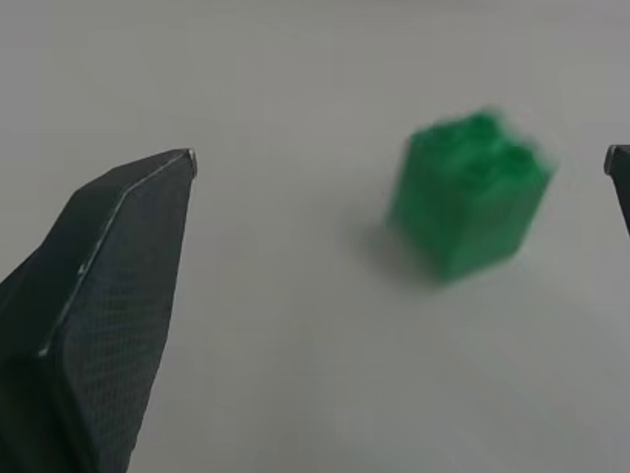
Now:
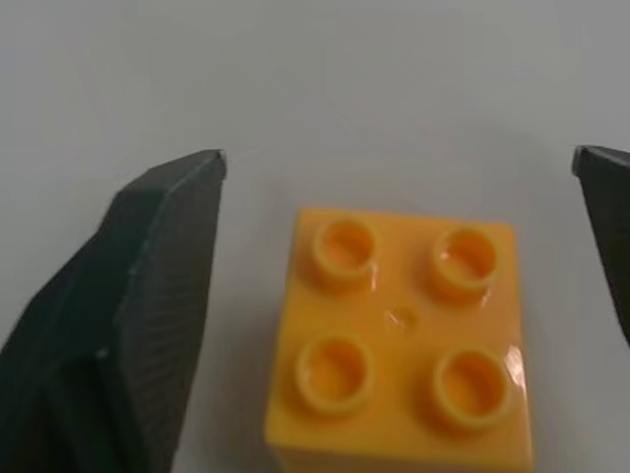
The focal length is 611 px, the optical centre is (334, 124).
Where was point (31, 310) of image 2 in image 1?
on the gripper
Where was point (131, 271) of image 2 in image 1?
on the gripper
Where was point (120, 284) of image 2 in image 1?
on the gripper
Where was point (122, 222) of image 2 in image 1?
on the gripper
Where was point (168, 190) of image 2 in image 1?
on the gripper
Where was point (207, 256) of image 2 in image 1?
on the gripper
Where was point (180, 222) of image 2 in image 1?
on the gripper
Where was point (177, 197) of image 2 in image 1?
on the gripper
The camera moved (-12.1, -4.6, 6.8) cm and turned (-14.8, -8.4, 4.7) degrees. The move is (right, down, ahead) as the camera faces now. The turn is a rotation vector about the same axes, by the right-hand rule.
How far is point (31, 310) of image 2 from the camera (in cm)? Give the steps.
Match in image 1: it moves with the camera, so can't triangulate
Estimated depth ≈ 6.1 cm
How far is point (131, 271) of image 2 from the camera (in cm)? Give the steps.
Match in image 1: it moves with the camera, so can't triangulate
Estimated depth ≈ 6.2 cm
